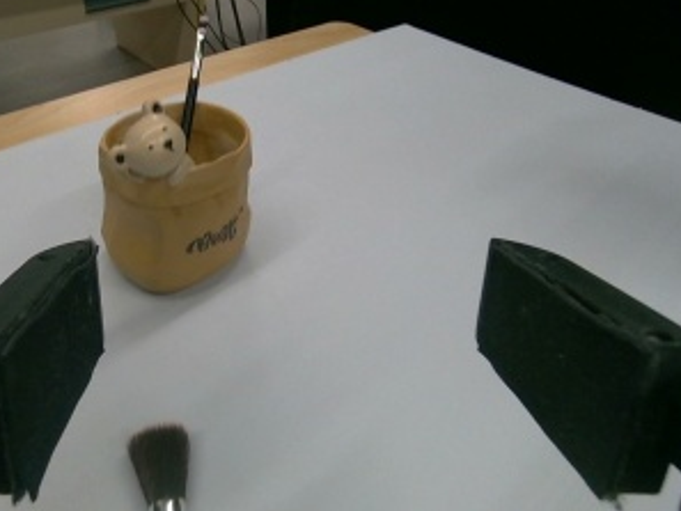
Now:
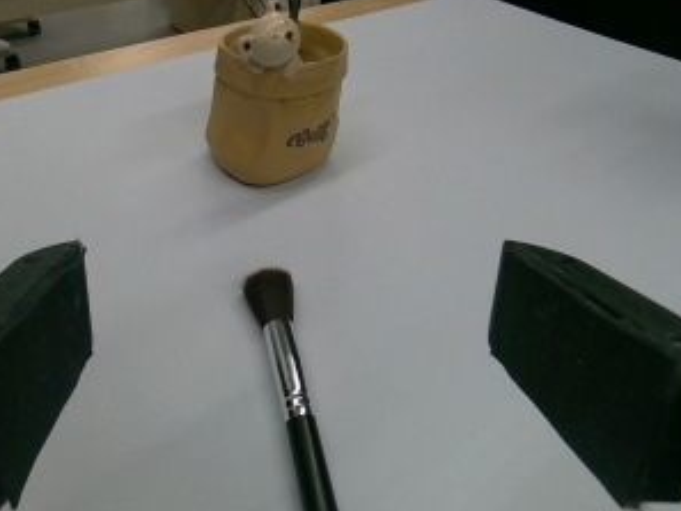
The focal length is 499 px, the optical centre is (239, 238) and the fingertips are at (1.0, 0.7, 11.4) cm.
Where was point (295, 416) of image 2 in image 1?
out of view
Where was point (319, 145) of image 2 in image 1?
[228, 244]
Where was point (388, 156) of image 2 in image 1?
[311, 240]
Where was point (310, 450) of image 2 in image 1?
out of view
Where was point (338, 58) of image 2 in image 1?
[238, 152]
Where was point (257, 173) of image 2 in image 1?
[159, 281]
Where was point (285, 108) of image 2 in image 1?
[179, 215]
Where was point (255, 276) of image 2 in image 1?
[140, 436]
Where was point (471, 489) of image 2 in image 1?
out of view
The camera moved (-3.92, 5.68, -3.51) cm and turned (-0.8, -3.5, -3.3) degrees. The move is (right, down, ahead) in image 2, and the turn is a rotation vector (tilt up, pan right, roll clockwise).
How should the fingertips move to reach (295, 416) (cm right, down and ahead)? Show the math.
In image 1: out of view, so can't triangulate
Estimated depth: about 19.2 cm
Right of the camera = (x - centre x) * depth / focal length = (295 - 239) * 19.2 / 499 = 2.2 cm
Down from the camera = (y - centre y) * depth / focal length = (416 - 238) * 19.2 / 499 = 6.8 cm
From the fingertips = (right, down, depth) - fingertips = (2.2, 6.8, 19.2) - (1.0, 0.7, 11.4) = (1.2, 6.1, 7.8) cm
Between the fingers? no
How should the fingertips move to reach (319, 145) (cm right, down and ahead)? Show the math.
In image 1: (228, 244)
Lens distortion: small
Corrected for the turn = (228, 244) rotated by (0.8, 3.5, 3.3) degrees = (258, 237)
Disparity in y = 237 - 145 = 92 px
Pixels from centre = 237 - 238 = -1 px
Depth = (focal length * move down - pixels from centre * move ahead) / disparity = (499 * 5.68 - (-1) * (-3.51)) / 92 = (2834.32 - 3.51) / 92 = 2830.81 / 92 = 30.8 cm
Right of the camera = (x - centre x) * depth / focal length = (319 - 239) * 30.8 / 499 = 4.9 cm
Down from the camera = (y - centre y) * depth / focal length = (145 - 238) * 30.8 / 499 = -5.7 cm
From the fingertips = (right, down, depth) - fingertips = (4.9, -5.7, 30.8) - (1.0, 0.7, 11.4) = (3.9, -6.4, 19.4) cm
Between the fingers? no
